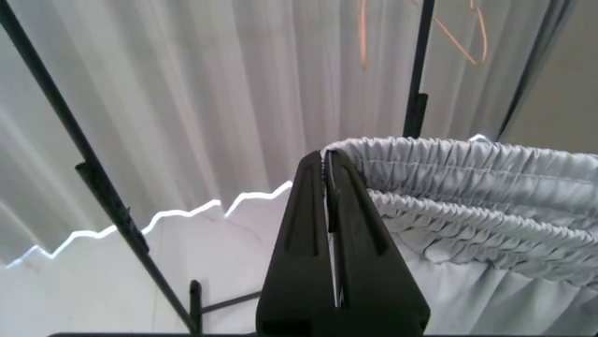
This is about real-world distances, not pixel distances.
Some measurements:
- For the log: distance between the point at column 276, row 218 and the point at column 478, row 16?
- 4.2 feet
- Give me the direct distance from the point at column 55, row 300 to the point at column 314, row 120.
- 4.2 feet
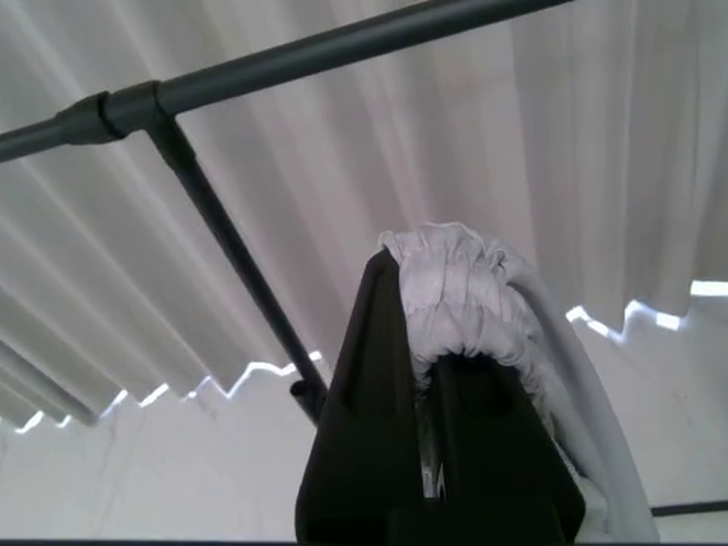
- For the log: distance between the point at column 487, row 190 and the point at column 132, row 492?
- 4.4 feet
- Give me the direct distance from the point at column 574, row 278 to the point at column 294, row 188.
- 2.6 feet
